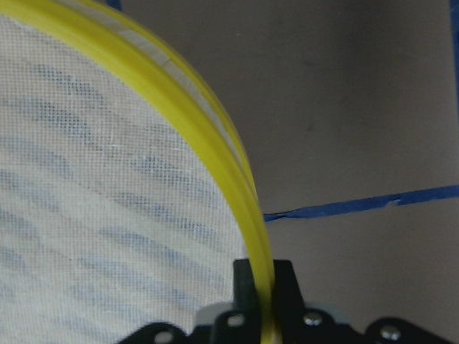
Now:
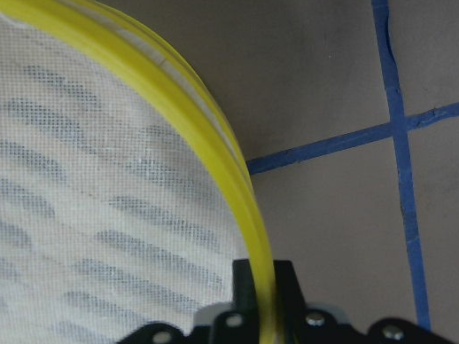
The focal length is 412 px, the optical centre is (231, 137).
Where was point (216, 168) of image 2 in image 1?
moved
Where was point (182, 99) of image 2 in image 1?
moved
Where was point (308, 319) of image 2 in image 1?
on the gripper
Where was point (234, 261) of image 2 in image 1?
moved
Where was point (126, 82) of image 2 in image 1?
moved
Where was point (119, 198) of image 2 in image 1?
moved
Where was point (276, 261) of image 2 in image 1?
on the gripper
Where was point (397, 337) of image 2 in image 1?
on the gripper
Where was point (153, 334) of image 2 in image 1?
on the gripper
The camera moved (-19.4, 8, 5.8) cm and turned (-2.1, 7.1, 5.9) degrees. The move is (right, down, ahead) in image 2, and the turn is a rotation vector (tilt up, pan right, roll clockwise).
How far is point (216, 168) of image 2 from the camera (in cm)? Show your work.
In image 1: it moved, so can't triangulate
Depth ~ 12.3 cm
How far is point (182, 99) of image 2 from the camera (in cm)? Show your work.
In image 1: it moved, so can't triangulate
Depth ~ 11.6 cm
